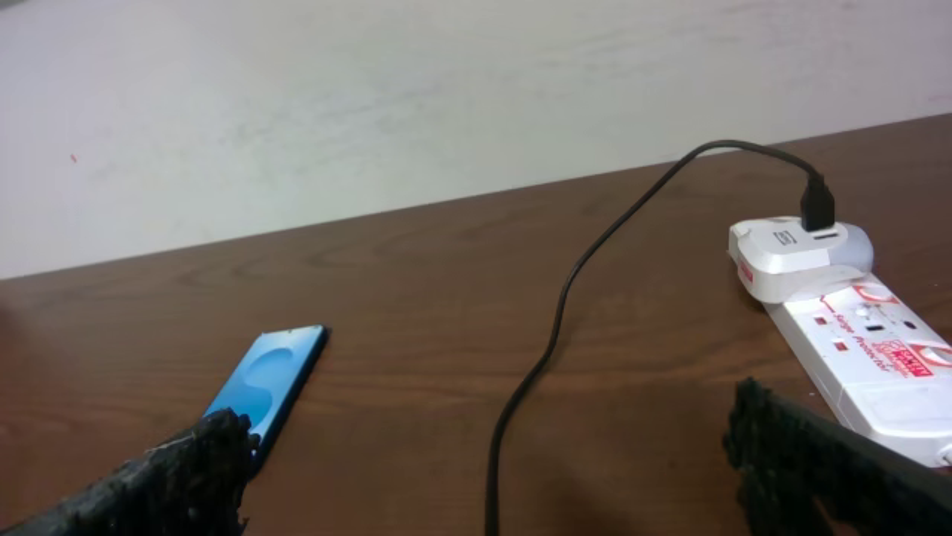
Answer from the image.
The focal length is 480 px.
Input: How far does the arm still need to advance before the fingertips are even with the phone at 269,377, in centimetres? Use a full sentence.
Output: The along-axis distance from the fingertips to the phone at 269,377 works out to 24.9 cm.
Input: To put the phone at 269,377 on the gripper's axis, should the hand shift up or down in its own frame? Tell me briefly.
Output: You'd move down.
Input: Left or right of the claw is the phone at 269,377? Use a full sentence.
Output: Horizontally, the phone at 269,377 is offset from the gripper to the left.
